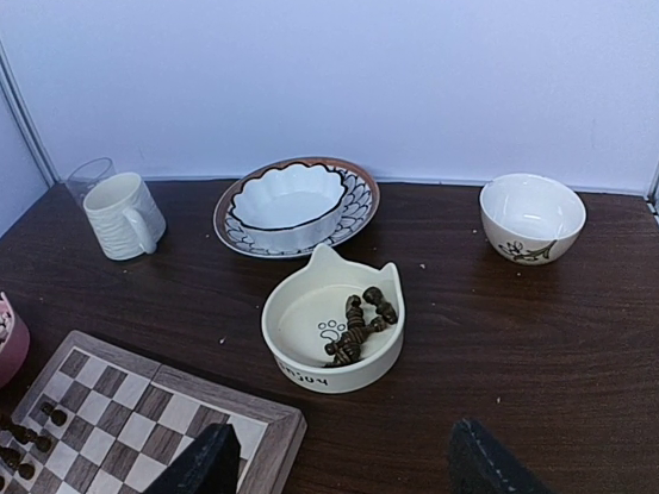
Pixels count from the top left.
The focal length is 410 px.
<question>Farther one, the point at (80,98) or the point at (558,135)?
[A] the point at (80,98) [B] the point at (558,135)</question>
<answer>A</answer>
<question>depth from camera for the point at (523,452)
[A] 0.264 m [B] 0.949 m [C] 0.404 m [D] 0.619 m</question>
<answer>A</answer>
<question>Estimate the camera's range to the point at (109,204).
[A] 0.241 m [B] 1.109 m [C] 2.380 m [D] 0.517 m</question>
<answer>D</answer>
